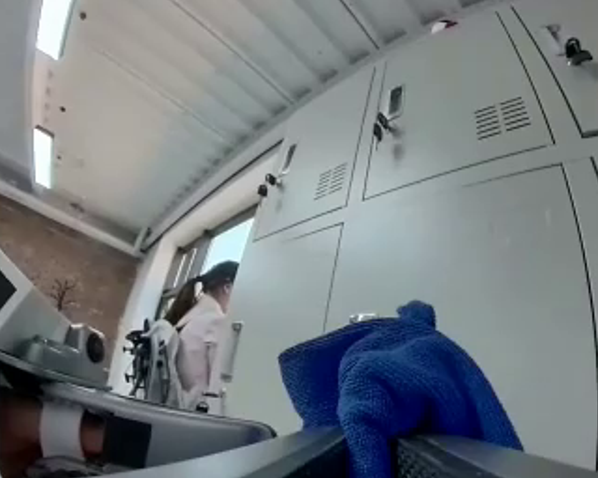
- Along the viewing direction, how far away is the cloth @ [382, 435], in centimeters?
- I'd say 8.1 centimeters.
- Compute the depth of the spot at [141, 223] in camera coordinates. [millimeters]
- Estimated at 3921 millimeters.
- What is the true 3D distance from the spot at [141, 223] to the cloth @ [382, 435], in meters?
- 4.451 meters
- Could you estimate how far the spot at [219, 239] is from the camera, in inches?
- Estimated at 116.2 inches.
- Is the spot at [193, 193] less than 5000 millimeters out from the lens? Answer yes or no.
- yes
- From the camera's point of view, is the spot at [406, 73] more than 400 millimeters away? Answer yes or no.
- yes
